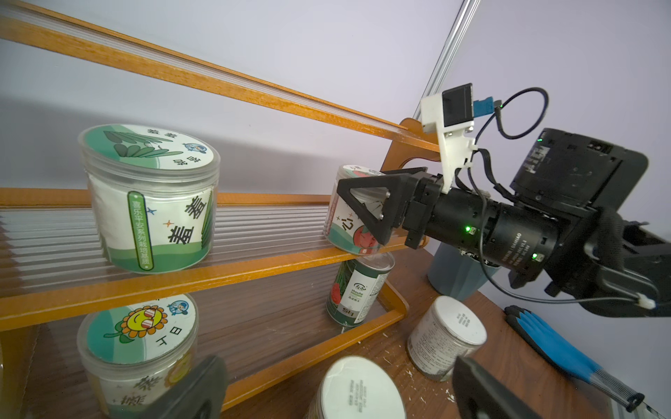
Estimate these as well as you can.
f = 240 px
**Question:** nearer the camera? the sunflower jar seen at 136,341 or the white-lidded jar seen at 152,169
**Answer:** The white-lidded jar.

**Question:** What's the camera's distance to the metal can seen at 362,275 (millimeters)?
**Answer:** 334 millimeters.

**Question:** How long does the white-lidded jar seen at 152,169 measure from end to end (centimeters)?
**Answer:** 10.9 centimeters.

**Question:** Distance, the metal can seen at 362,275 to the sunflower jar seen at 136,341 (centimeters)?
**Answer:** 24.7 centimeters.

